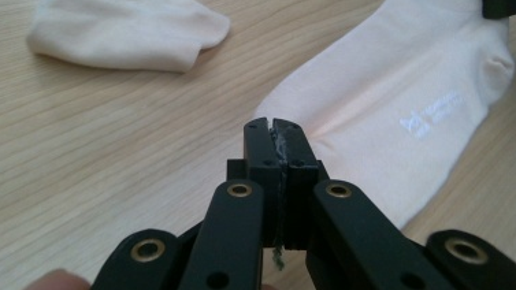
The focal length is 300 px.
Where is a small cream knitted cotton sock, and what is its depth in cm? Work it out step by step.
Position in the image: (117, 21)
Edges: (35, 17), (227, 26)
Size in pixels = √((227 − 35)² + (26 − 17)²) = 192 px
True size ≈ 10.4 cm
Distance = focal length × true size / size in pixels = 300 × 10.4 / 192 = 16.2 cm
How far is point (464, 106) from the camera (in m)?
0.174
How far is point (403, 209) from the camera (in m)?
0.135
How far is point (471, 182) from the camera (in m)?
0.162
